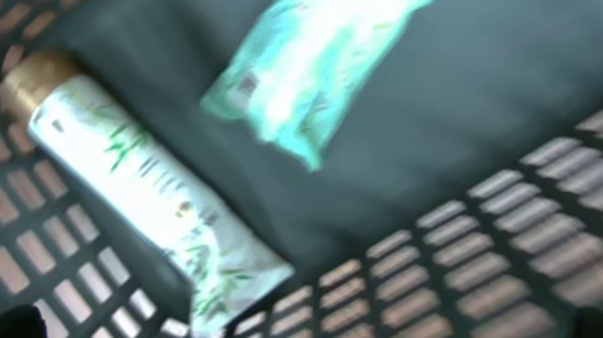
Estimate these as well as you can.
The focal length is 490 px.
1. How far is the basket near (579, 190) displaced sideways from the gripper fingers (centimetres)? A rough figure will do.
For the basket near (579, 190): 14 cm right.
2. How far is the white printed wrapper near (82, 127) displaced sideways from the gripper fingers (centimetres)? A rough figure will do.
For the white printed wrapper near (82, 127): 13 cm left.
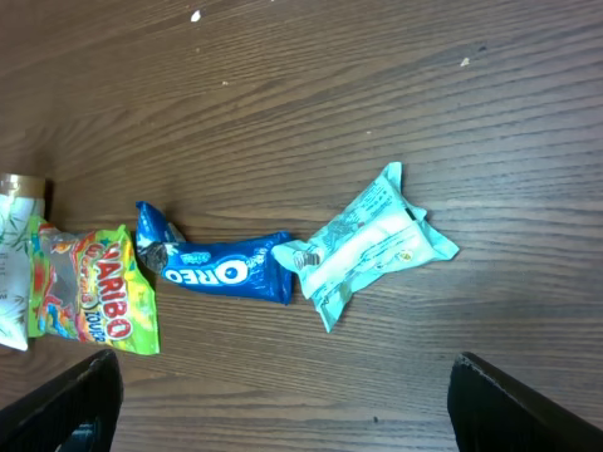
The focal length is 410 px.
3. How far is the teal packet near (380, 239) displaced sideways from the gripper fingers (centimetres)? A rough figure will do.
For the teal packet near (380, 239): 7 cm right.
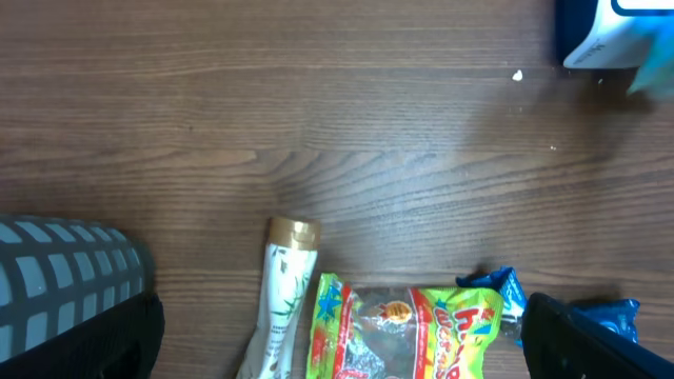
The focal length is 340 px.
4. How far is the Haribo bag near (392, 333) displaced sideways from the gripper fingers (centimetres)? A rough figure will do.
For the Haribo bag near (392, 333): 5 cm right.
